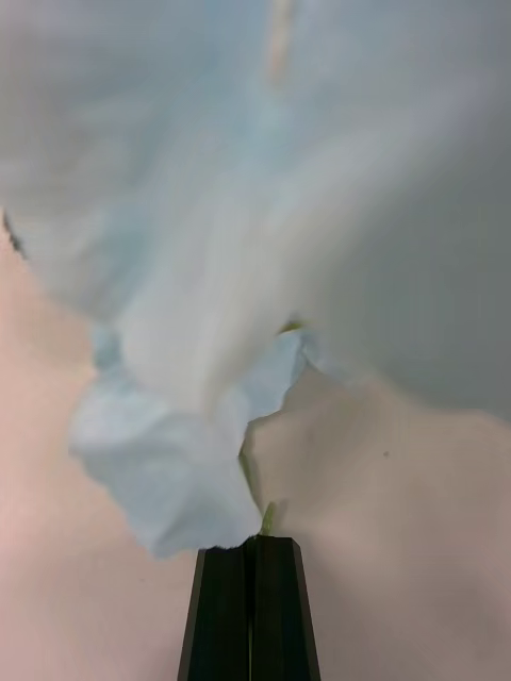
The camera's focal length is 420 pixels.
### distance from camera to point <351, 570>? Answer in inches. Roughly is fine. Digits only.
4

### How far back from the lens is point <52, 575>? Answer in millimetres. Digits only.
104

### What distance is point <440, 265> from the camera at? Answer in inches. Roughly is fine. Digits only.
5

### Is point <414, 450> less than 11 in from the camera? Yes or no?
yes

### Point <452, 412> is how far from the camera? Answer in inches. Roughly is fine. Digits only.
4

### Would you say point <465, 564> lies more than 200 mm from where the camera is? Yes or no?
no

